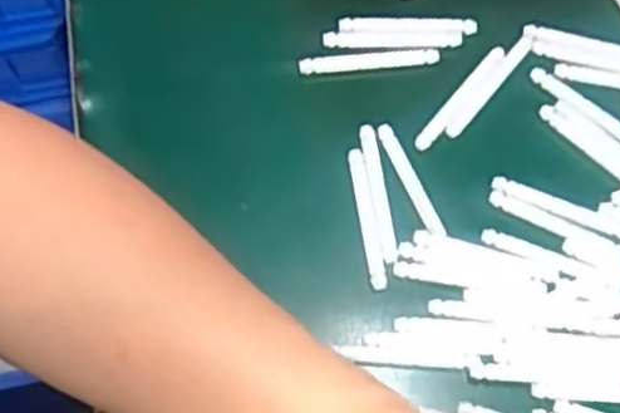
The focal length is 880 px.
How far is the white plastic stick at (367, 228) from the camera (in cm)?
34.9
